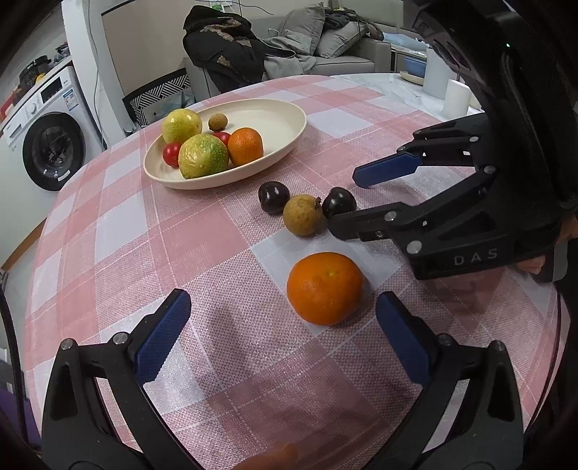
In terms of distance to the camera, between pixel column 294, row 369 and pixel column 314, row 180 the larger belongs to pixel column 314, row 180.
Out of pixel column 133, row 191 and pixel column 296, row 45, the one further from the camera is pixel column 296, row 45.
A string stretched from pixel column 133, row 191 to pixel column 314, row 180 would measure 21.0 centimetres.
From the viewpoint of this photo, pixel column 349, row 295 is 9.9 centimetres away.
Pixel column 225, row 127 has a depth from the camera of 28.0 centimetres.
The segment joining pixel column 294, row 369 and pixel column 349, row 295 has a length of 5.0 centimetres.
